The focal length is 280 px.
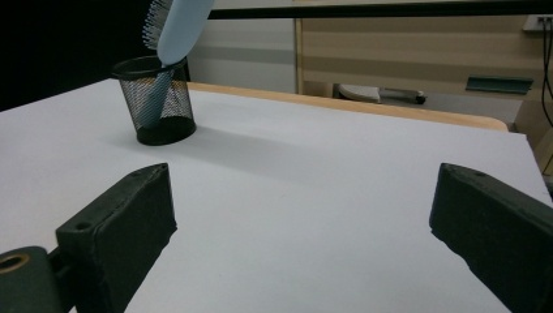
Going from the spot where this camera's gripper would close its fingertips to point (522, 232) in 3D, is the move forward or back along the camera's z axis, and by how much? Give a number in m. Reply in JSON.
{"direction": "back", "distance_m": 0.049}

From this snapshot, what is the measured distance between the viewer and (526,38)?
1043 millimetres

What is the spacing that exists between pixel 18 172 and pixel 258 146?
0.286 m

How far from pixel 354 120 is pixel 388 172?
0.130 m

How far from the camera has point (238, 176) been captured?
29.9 centimetres

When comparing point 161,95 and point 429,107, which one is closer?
point 161,95

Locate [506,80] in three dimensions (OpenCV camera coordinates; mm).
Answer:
(930, -306, 1132)

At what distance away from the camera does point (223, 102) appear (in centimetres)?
49.9

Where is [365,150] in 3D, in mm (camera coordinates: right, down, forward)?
(104, -6, 326)

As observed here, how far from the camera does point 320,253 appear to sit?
206mm

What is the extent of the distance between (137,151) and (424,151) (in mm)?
346

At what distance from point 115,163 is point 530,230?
37.2 cm

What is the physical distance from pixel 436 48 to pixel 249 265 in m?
1.332

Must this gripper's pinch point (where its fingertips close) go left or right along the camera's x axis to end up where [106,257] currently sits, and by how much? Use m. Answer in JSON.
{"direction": "left", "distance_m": 0.045}

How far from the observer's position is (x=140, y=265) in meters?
0.072

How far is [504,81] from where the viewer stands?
114.1 centimetres

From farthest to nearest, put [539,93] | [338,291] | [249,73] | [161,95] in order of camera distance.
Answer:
[249,73], [539,93], [161,95], [338,291]

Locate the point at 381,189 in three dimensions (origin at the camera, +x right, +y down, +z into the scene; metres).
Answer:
(0.098, 0.031, 0.263)

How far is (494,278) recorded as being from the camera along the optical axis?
7.0cm

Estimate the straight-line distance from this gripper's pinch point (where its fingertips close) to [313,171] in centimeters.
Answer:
18.8

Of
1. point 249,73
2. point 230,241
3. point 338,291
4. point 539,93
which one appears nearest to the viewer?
point 338,291

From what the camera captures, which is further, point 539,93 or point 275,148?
point 539,93

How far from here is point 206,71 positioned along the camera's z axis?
1.795 metres

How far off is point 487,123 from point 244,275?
417mm

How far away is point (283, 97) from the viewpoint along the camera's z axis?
563 millimetres

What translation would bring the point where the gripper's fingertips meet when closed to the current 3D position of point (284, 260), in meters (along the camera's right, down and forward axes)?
(-0.002, 0.068, 0.091)

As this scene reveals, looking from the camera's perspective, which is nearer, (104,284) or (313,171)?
(104,284)
